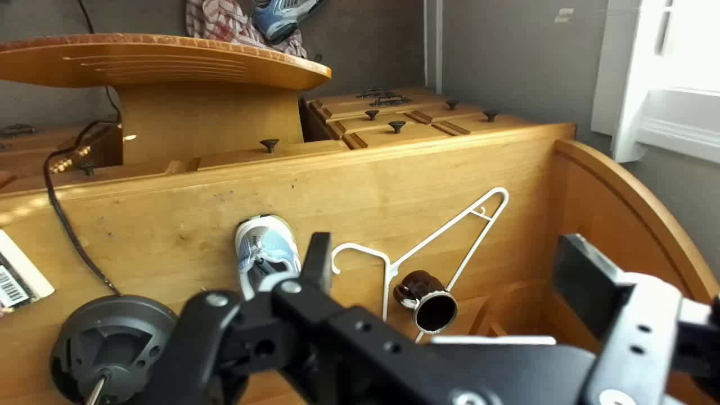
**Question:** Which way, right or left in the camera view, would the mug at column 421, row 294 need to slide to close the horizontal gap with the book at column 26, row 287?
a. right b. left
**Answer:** b.

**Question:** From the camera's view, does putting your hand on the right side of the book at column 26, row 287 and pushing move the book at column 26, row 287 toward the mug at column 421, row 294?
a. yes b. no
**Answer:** b.

